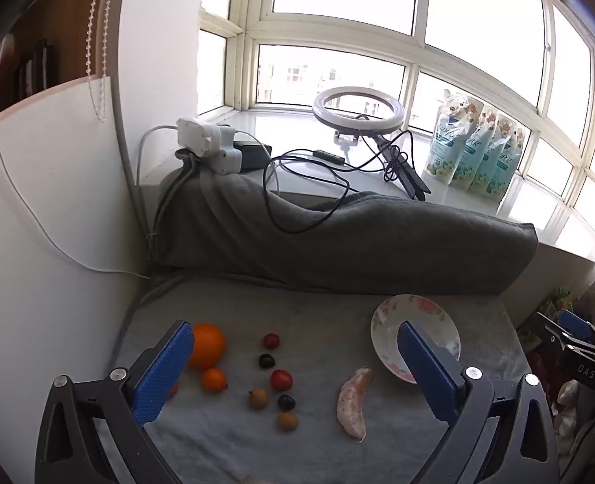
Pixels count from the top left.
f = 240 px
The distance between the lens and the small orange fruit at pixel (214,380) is 27.2cm.
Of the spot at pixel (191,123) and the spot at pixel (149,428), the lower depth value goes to the spot at pixel (149,428).
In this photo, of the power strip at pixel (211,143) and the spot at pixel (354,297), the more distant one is the spot at pixel (354,297).
